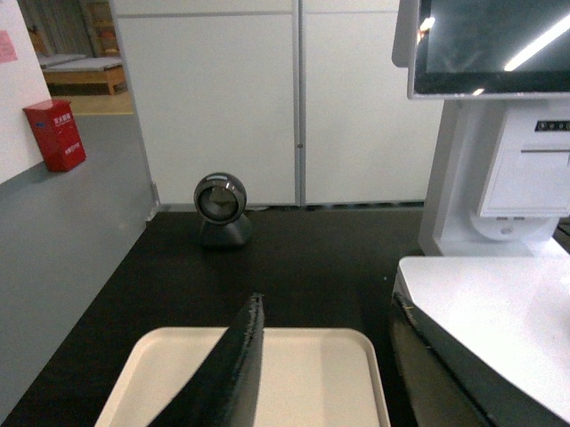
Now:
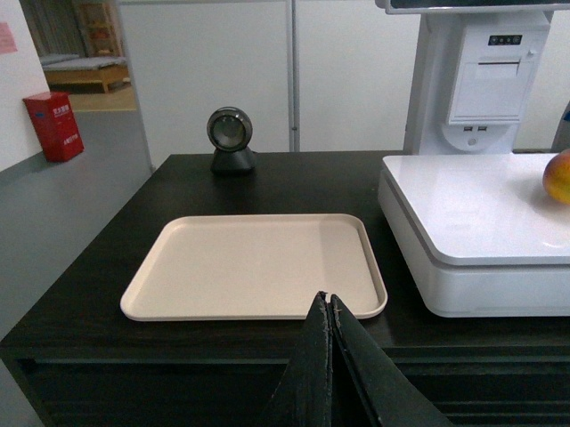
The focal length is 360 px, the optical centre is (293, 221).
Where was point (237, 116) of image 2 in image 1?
[227, 185]
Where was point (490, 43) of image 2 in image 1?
[537, 129]
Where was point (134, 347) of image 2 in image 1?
out of view
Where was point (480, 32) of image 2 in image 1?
[526, 117]
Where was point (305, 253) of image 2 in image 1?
[301, 395]
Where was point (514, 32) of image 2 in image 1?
[567, 118]
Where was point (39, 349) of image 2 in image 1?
out of view
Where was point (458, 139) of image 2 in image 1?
[489, 227]
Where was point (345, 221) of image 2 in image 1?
[352, 339]
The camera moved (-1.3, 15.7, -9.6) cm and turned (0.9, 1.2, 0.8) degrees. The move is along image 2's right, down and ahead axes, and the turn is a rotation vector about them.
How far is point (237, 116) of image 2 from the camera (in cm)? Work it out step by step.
Same point in image 1: (227, 185)
Lens distortion: small
Without the rotation = (227, 185) rotated by (-0.9, -1.2, -0.8) degrees = (219, 192)
Shift in y = 192 − 116 = 76 px
Pixels from centre = 192 − 221 = -29 px
Depth = (focal length × move down − pixels from centre × move ahead) / shift = (360 × 15.7 − (-29) × (-9.6)) / 76 = (5652 − 278.4) / 76 = 5373.6 / 76 = 70.7 cm
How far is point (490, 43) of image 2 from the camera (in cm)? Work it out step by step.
Same point in image 1: (537, 129)
Lens distortion: small
Without the rotation = (537, 129) rotated by (-0.9, -1.2, -0.8) degrees = (524, 133)
Shift in y = 133 − 43 = 90 px
Pixels from centre = 133 − 221 = -88 px
Depth = (focal length × move down − pixels from centre × move ahead) / shift = (360 × 15.7 − (-88) × (-9.6)) / 90 = (5652 − 844.8) / 90 = 4807.2 / 90 = 53.4 cm
